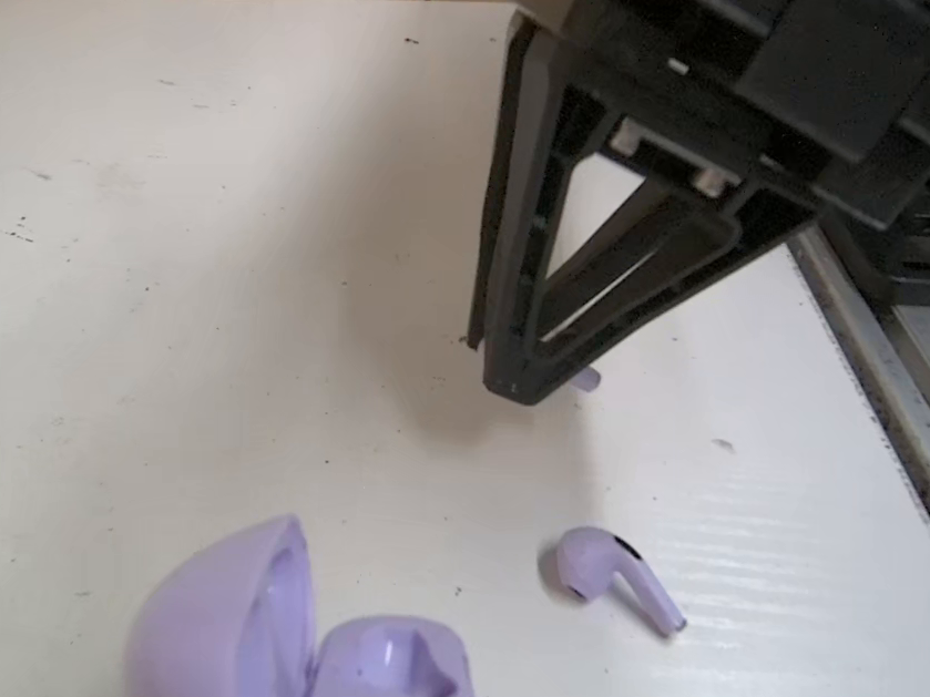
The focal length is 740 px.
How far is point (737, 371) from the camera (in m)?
0.243
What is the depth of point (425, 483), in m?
0.210
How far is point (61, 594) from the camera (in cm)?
18.4
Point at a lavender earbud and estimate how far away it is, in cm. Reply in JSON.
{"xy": [594, 554], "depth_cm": 17.7}
